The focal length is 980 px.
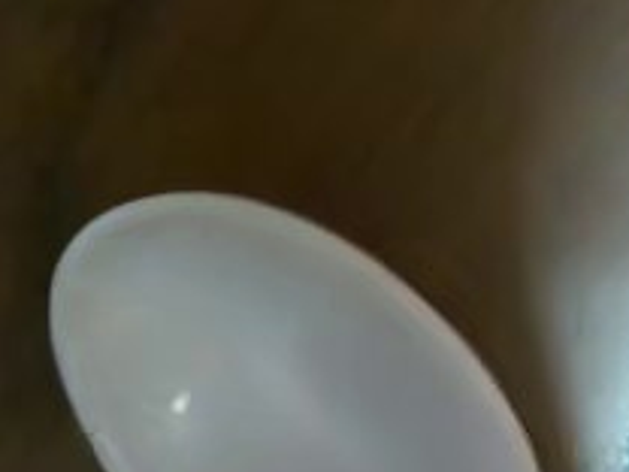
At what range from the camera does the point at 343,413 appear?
0.079 metres

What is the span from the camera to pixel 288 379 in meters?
0.078

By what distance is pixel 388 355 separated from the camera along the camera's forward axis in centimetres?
7.7

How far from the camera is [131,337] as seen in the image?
79 mm

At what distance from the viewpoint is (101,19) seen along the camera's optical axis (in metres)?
0.072

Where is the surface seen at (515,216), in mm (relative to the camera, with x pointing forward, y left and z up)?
(75, -16, 1)

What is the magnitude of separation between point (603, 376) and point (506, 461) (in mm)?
11

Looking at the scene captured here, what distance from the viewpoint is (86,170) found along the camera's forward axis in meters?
0.077

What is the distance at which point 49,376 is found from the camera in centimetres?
8.4

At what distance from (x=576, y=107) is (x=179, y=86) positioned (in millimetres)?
29

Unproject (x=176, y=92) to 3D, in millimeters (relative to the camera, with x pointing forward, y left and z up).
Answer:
(74, 10, 10)

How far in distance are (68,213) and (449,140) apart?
30 mm

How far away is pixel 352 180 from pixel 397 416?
0.019 metres

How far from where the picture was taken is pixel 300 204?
76mm

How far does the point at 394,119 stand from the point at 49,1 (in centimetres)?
2.6

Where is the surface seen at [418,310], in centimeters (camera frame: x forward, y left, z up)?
(7.6, -0.8, -0.6)

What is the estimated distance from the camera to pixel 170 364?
79 millimetres
